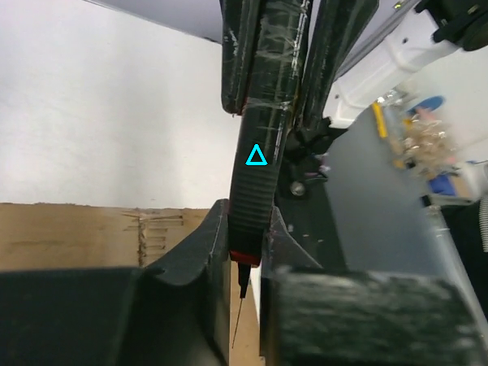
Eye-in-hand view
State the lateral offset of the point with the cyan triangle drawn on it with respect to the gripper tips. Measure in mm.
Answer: right 4mm
